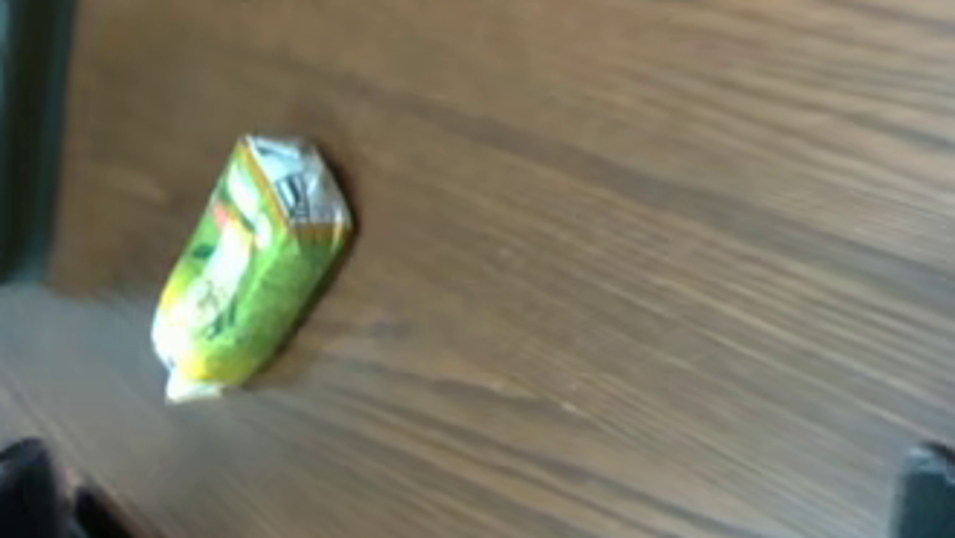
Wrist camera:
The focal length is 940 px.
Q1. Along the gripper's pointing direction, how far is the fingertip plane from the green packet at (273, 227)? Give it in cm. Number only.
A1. 26.6

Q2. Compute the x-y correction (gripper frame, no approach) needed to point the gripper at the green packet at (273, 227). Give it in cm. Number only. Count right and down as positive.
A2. -8.4, 11.8

